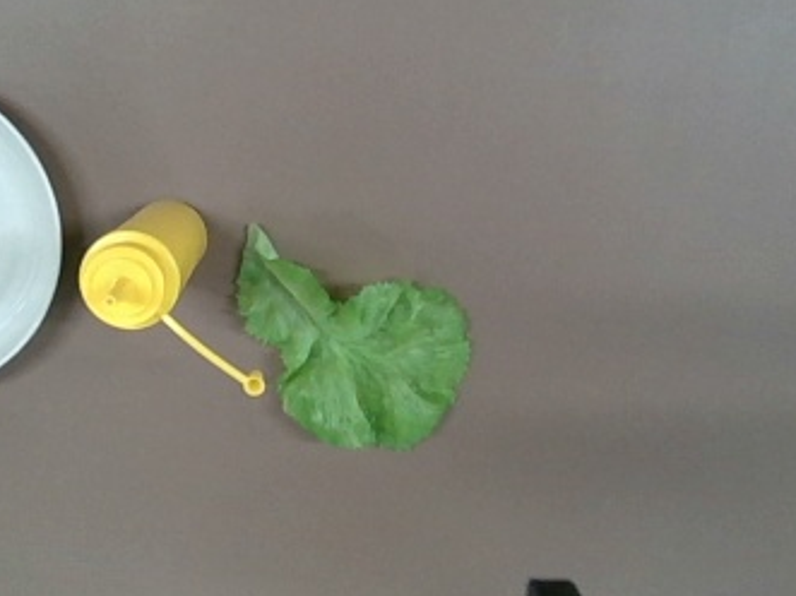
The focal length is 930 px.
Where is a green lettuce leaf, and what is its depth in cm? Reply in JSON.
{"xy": [378, 356], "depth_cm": 57.3}
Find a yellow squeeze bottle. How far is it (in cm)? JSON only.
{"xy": [138, 270], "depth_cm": 42.4}
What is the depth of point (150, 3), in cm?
54.3
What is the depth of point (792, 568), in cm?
62.3
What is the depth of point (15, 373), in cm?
58.8
